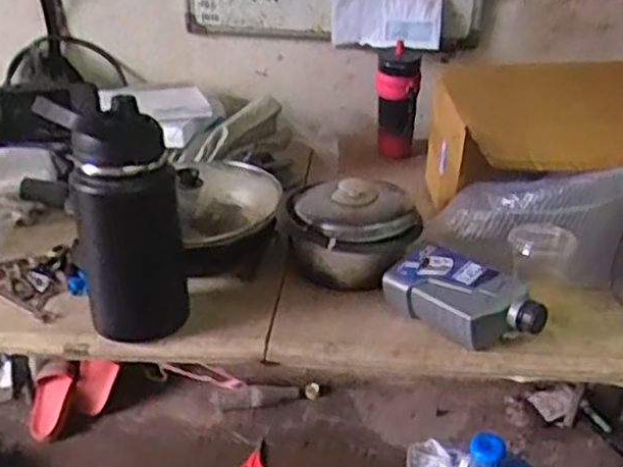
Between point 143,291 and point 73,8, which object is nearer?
point 143,291

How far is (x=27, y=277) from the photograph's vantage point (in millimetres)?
1204

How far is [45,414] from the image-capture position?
6.633 feet

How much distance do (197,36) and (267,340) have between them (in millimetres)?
861

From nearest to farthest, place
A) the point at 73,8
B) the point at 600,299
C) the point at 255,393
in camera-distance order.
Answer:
the point at 600,299 → the point at 73,8 → the point at 255,393

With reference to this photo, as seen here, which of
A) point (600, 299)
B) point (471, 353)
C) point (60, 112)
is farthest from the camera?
point (600, 299)

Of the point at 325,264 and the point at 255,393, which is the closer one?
the point at 325,264

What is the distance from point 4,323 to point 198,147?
1.687 feet

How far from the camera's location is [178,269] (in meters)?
1.149

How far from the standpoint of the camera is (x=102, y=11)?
65.15 inches

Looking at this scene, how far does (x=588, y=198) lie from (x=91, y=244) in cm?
69.7

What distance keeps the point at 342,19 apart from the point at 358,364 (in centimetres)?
84.5

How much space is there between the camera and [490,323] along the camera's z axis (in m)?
0.996

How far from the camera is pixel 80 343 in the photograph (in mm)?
1059

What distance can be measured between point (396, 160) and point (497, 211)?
1.514ft

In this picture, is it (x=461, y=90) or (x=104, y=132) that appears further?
(x=461, y=90)

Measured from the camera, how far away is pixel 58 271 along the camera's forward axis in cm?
122.5

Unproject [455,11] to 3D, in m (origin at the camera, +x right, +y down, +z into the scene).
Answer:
(0.301, -0.464, 1.550)

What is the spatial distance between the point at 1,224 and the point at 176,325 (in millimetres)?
414

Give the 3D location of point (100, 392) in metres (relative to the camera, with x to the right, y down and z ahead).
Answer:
(-0.552, 0.418, 2.046)

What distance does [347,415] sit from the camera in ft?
6.769

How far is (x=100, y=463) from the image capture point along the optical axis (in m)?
1.949

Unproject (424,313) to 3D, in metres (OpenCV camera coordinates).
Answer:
(0.161, 0.114, 1.060)
